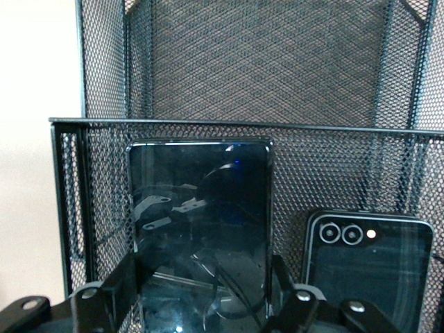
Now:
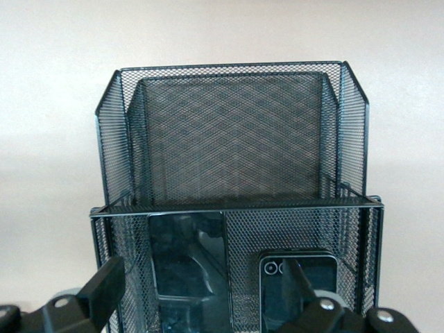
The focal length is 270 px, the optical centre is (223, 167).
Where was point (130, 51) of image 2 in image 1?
out of view
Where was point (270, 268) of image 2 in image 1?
[329, 232]
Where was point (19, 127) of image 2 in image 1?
out of view
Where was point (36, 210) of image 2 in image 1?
[3, 155]
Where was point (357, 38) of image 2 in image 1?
out of view
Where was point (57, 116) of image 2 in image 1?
[36, 30]
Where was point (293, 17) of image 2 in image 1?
out of view
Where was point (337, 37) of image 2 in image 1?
out of view
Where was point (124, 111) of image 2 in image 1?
[123, 10]
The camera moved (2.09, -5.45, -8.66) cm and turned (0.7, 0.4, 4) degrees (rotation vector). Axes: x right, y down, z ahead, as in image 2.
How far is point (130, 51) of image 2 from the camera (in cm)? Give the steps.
In image 1: out of view, so can't triangulate
Depth: about 34.9 cm
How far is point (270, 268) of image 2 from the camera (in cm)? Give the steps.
In image 1: (329, 232)
Lens distortion: small
With the camera's turn undone = (329, 232) rotated by (-0.7, -0.4, -4) degrees = (332, 228)
Shift in x = 332 - 270 = 62 px
Pixels from centre = 332 - 223 = 109 px
Depth = (focal length * move right - pixels from centre * move ahead) / shift = (270 * 2.09 - 109 * (-8.66)) / 62 = (564.3 - (-943.94)) / 62 = 1508.24 / 62 = 24.3 cm
